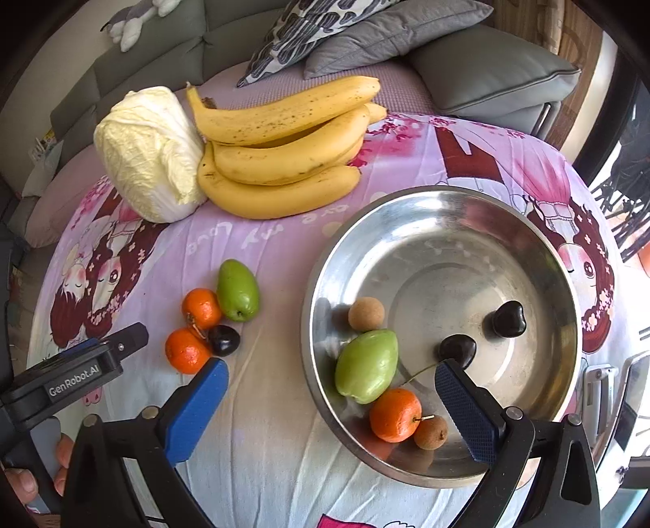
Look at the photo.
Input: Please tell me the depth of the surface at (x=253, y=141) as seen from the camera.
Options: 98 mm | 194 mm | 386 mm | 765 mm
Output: 194 mm
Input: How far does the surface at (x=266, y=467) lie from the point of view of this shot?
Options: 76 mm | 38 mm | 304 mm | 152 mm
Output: 152 mm
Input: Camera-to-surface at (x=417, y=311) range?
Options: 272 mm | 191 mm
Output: 191 mm
